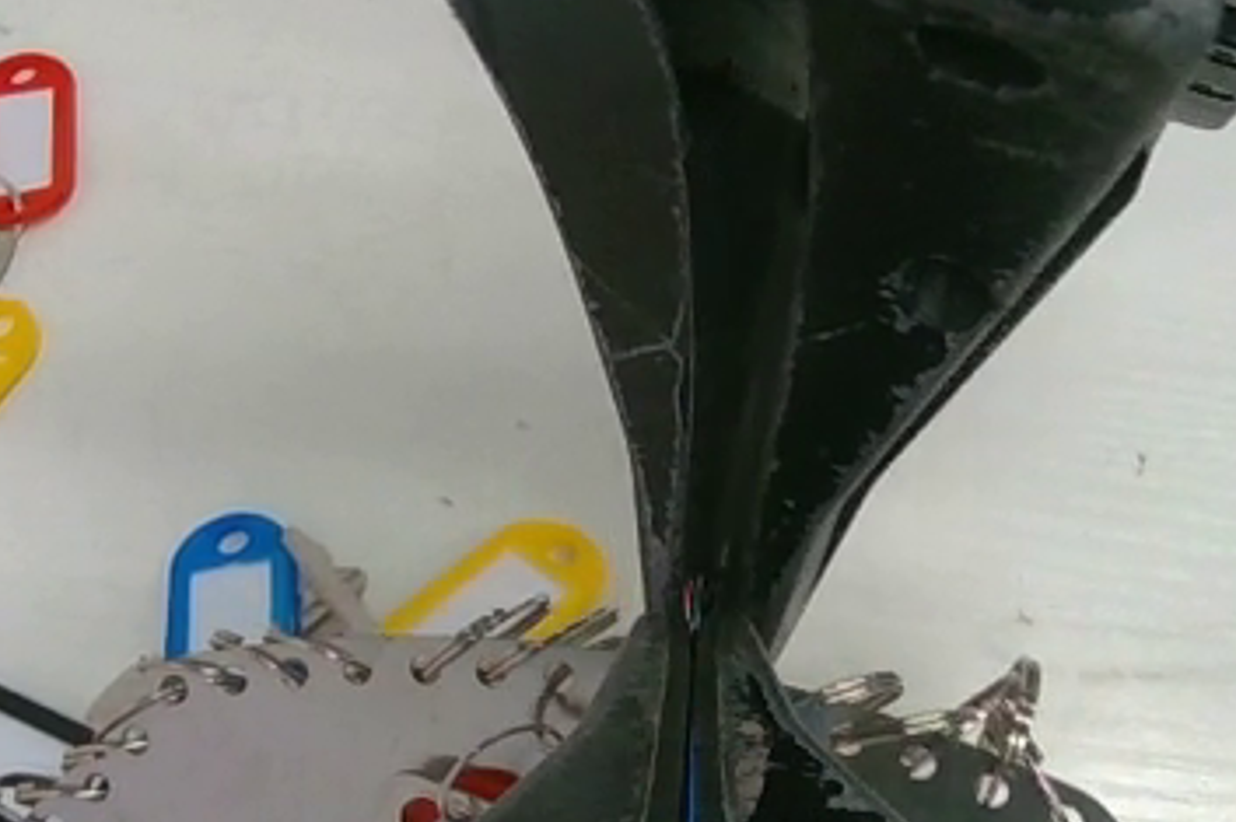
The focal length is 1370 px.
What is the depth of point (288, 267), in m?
0.28
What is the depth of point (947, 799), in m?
0.16
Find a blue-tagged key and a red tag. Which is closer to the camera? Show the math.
Blue-tagged key: at (229, 564), depth ≈ 24.5 cm
Red tag: at (19, 155), depth ≈ 28.9 cm
Compare the depths: 24.5 < 28.9
Closer: blue-tagged key
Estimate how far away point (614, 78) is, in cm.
9.6
